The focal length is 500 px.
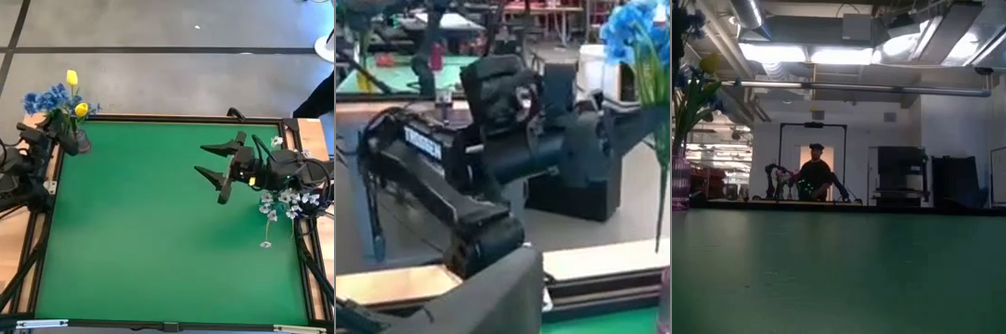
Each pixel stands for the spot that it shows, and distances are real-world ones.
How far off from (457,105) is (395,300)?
119.9 cm

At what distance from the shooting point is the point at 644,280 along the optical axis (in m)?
0.736

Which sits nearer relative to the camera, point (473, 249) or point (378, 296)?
point (473, 249)

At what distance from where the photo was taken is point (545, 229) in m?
2.725

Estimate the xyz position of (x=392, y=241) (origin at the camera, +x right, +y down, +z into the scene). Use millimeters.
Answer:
(-471, 334, 2360)

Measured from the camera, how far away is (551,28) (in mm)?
4748

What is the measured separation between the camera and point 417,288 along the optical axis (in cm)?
77.8

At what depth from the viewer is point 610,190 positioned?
274.4cm

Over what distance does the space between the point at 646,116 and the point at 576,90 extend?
7.8 centimetres

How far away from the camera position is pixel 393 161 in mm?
761

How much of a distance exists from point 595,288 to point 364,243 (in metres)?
1.561

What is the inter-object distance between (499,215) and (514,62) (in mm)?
193

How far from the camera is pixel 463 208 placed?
0.652 metres

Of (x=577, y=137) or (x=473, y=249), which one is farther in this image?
(x=473, y=249)

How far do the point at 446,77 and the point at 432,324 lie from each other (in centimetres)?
215.4

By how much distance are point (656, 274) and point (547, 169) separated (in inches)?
12.72

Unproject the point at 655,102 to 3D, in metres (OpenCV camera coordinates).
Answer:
(0.156, -0.067, 0.501)

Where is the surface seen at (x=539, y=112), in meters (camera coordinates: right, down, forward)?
(0.040, -0.057, 0.534)

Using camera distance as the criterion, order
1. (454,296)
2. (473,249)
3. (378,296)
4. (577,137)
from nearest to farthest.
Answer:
(454,296) < (577,137) < (473,249) < (378,296)

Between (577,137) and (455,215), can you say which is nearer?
(577,137)

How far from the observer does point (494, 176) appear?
22.16 inches

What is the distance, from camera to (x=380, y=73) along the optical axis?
84.82 inches

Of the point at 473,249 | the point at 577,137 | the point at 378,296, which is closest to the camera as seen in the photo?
the point at 577,137
